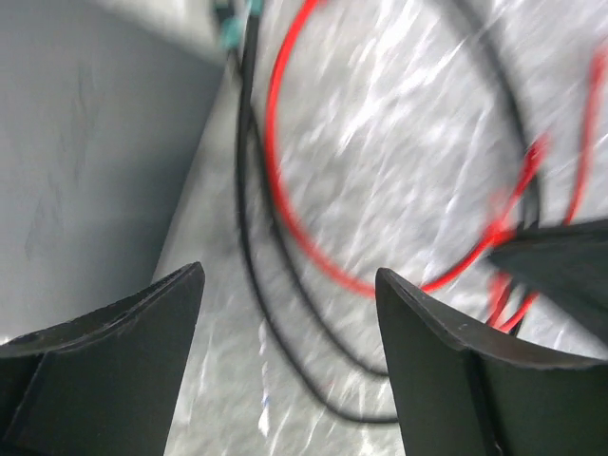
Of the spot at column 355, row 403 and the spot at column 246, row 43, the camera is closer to the spot at column 246, row 43.
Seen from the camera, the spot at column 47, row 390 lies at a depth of 6 centimetres.
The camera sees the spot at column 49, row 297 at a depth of 19 centimetres.
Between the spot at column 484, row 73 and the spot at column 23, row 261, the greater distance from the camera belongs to the spot at column 484, row 73.
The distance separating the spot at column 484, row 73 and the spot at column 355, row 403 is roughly 28 centimetres.
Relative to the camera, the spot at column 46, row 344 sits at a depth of 7 centimetres.
